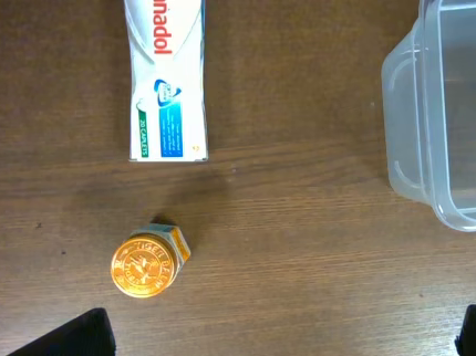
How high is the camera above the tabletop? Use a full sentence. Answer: The lens's height over the tabletop is 10.9 inches.
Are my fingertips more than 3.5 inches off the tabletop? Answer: Yes
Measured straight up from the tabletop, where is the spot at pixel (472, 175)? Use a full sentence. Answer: The spot at pixel (472, 175) is 0.0 inches above the tabletop.
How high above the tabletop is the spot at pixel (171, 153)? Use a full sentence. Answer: Measured up from the tabletop, the spot at pixel (171, 153) is at 1.2 inches.
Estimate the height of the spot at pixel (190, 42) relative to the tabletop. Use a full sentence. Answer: The spot at pixel (190, 42) is 1.2 inches above the tabletop.
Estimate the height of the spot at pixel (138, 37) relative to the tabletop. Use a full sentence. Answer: The spot at pixel (138, 37) is 1.3 inches above the tabletop.
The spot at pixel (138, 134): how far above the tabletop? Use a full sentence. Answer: Relative to the tabletop, the height of the spot at pixel (138, 134) is 1.2 inches.
